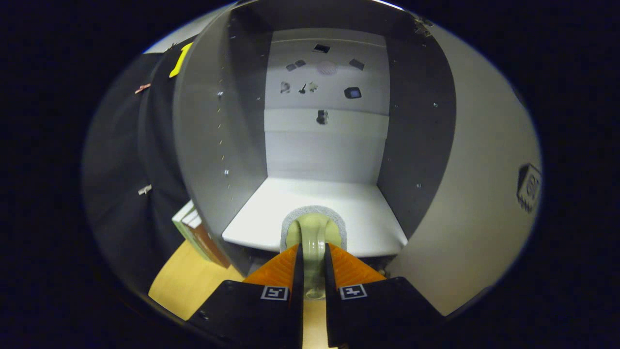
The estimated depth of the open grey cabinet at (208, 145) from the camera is 8.4 in.
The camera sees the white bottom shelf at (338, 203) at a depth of 15.3 in.
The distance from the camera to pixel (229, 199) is 11.5 in.
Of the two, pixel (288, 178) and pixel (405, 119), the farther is pixel (288, 178).
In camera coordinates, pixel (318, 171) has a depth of 19.5 in.
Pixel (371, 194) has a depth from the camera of 17.1 in.
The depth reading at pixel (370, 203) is 15.3 in.
